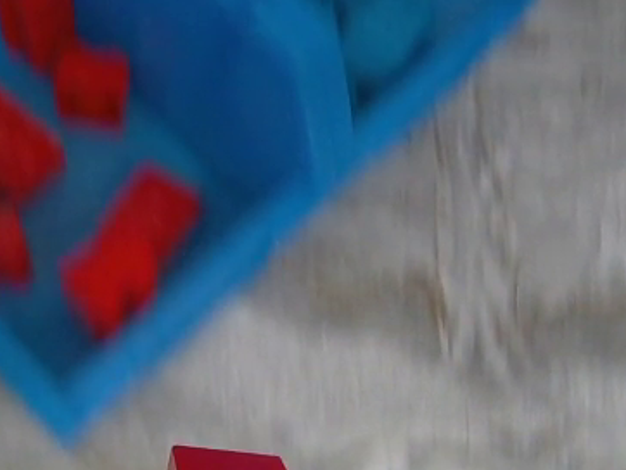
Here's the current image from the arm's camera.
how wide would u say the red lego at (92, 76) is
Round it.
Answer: 3 centimetres
